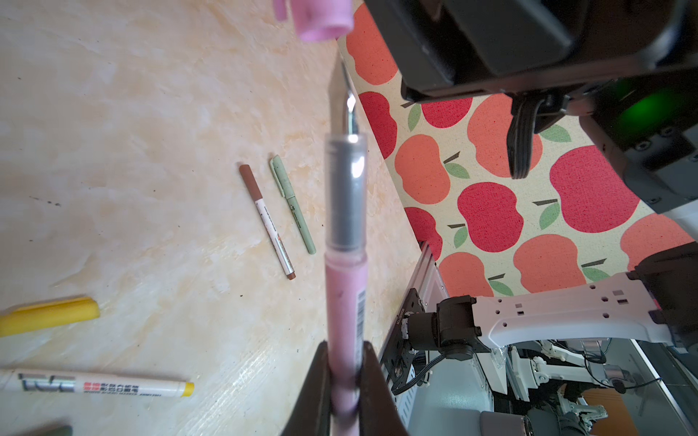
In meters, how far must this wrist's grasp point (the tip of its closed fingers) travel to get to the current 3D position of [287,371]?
0.220

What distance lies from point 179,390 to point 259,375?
3.02 inches

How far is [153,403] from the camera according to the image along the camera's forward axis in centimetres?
18.1

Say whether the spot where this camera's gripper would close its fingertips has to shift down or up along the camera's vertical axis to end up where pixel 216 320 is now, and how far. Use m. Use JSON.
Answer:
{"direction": "down", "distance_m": 0.044}

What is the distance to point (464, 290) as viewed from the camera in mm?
744

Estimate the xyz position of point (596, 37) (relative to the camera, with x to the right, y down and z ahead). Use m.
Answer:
(0.065, -0.042, 0.063)

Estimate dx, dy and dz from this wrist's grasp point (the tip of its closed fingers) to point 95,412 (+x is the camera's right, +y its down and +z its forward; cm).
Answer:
(-16.1, 7.1, 6.5)

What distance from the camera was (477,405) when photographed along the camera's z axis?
27.75 inches

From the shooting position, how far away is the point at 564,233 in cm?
57.8

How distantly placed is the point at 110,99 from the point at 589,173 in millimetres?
788

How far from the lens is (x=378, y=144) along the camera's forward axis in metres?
0.721

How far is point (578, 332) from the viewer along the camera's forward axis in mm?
317

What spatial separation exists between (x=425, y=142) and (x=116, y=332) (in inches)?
26.40

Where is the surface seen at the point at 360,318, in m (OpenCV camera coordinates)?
(0.005, 0.029, 0.071)

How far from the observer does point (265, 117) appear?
35.2 cm

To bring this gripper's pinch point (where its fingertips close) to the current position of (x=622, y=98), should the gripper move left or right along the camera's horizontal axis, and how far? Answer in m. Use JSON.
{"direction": "right", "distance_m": 0.158}

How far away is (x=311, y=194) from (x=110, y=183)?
0.233 m

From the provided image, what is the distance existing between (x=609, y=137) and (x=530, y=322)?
11.32 inches

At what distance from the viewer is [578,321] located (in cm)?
30.9

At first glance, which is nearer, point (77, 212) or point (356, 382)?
point (356, 382)

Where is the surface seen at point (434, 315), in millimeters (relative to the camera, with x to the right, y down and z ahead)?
(171, 180, 458)

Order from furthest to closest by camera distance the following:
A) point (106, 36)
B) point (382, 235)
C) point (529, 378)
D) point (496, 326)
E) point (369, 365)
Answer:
point (529, 378)
point (382, 235)
point (496, 326)
point (106, 36)
point (369, 365)

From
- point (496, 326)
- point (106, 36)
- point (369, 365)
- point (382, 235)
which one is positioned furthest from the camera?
point (382, 235)

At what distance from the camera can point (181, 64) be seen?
272 millimetres

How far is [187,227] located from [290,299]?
0.139m

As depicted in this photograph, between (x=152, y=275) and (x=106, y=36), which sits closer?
(x=152, y=275)

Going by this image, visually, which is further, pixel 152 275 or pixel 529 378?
pixel 529 378
